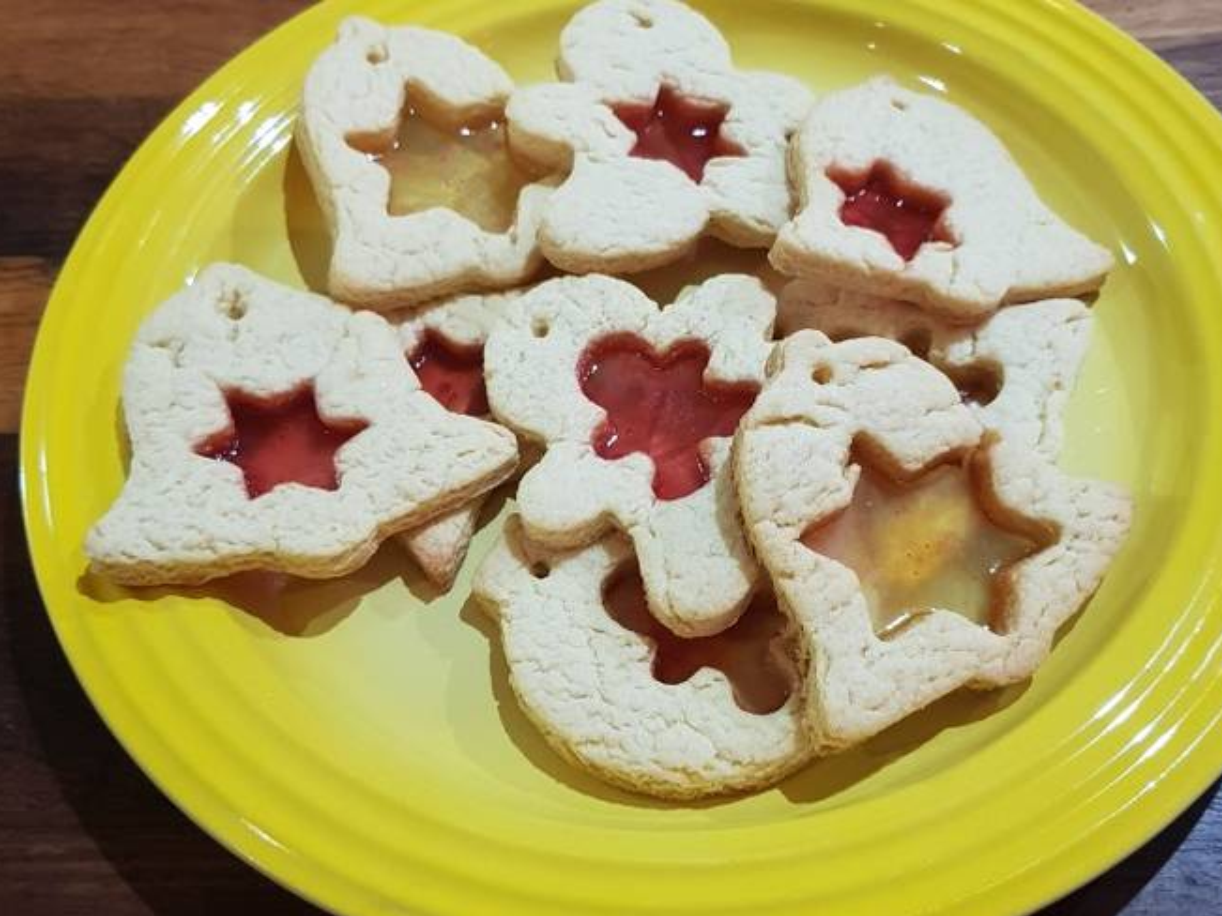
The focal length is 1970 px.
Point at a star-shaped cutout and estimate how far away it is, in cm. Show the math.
Position in the image: (926, 545)
Opposite edges: (806, 532), (1048, 545)
Size in pixels = sqrt((1048 - 806)^2 + (545 - 532)^2) = 242 px
Physical size ≈ 4.3 cm
Distance = focal length * physical size / size in pixels = 1970 * 4.3 / 242 = 35.0 cm
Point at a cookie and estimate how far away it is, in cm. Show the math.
Position in the image: (278, 438)
Opposite edges: (132, 449), (507, 430)
Size in pixels = sqrt((507 - 132)^2 + (449 - 430)^2) = 375 px
Physical size ≈ 7.0 cm
Distance = focal length * physical size / size in pixels = 1970 * 7.0 / 375 = 36.8 cm
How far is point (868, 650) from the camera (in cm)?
33.4
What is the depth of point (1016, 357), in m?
0.376
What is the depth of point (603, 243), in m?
0.383
